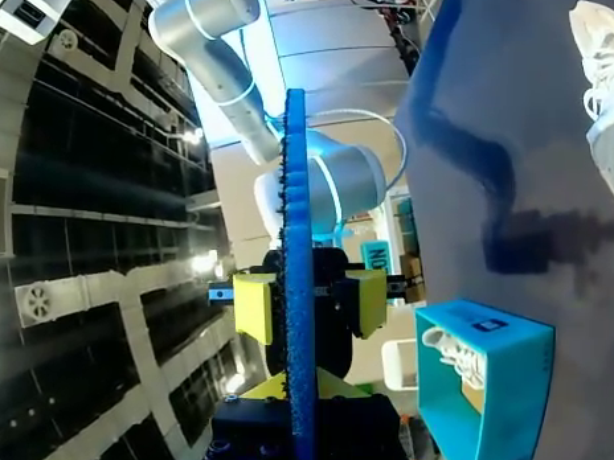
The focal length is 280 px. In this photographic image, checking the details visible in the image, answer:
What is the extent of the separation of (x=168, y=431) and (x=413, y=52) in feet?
22.67

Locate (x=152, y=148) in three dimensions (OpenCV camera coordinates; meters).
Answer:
(-3.260, -1.822, 5.166)

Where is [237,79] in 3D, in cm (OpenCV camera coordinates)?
(-12.8, -28.6, 46.3)

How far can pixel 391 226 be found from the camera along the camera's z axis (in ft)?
5.52

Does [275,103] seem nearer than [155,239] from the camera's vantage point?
Yes

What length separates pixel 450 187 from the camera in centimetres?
63.1

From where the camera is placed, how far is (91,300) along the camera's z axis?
3.26 meters

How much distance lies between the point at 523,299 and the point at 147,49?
735.9cm

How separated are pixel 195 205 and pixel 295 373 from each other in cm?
679.0

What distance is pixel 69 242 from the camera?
3.04 m

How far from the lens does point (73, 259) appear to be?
307.7 centimetres

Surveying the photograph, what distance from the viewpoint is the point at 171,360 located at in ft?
15.43

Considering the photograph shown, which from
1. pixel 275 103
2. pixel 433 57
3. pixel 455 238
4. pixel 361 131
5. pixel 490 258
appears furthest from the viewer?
pixel 361 131

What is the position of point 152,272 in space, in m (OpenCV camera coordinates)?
(-2.976, 0.761, 4.772)

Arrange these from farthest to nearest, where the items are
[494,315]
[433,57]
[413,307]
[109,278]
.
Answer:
[109,278]
[413,307]
[433,57]
[494,315]

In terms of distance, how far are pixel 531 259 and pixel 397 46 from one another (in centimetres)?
258.6

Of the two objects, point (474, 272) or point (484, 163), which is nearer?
point (484, 163)

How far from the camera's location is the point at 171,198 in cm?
565.5

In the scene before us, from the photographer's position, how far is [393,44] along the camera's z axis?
214.0cm

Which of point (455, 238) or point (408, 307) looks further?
point (408, 307)

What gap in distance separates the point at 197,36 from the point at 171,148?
6.37m

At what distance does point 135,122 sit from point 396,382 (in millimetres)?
6115

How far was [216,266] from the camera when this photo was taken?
672.5 centimetres
